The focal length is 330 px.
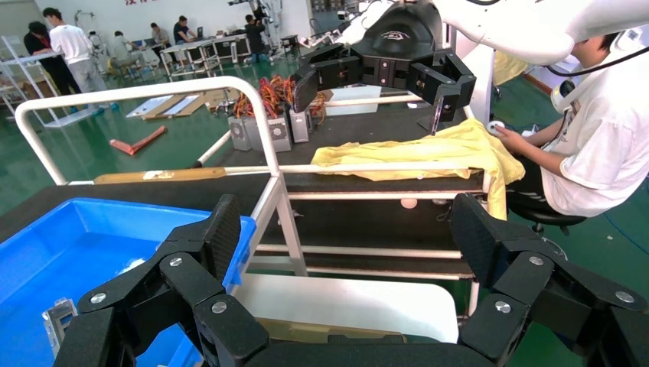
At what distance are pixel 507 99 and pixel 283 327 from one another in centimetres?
392.8

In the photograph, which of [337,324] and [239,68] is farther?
[239,68]

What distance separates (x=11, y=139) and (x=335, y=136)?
5.006 m

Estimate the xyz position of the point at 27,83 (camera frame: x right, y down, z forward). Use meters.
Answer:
(-4.518, -1.577, 5.006)

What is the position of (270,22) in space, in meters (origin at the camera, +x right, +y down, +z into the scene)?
(-0.989, -2.987, 5.991)

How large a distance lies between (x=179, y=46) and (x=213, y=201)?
602.9cm

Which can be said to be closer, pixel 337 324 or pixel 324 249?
pixel 337 324

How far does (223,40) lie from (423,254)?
560.7cm

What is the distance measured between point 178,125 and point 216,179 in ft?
13.937

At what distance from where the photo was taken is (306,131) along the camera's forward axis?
151.1 centimetres

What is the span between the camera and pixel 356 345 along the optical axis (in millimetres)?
72

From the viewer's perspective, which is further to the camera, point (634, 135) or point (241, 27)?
point (241, 27)

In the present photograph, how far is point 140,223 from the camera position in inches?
23.47

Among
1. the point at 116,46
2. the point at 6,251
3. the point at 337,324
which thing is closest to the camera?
the point at 6,251

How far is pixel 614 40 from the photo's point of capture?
3.547 feet

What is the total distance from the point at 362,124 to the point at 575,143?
0.844 meters

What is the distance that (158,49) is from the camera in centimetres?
612.3

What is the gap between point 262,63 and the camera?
5.812 m

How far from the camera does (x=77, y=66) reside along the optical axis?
16.223 feet

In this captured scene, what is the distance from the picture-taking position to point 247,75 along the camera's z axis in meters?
5.223

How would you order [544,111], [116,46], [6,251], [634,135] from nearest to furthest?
[6,251], [634,135], [544,111], [116,46]

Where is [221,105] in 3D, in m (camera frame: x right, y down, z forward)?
(-1.519, -1.199, 4.870)

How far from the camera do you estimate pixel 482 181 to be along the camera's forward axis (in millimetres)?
1058
